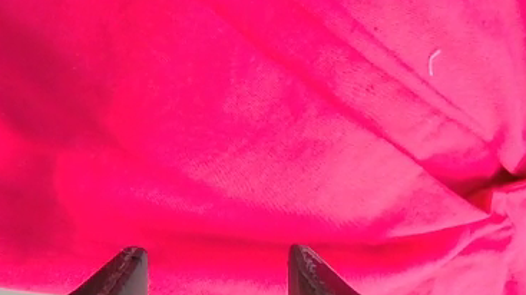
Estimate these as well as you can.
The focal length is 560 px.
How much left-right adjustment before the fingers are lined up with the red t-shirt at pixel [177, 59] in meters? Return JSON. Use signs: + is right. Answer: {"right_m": -0.011}
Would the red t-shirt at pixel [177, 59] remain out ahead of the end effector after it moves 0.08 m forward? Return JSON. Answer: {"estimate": false}
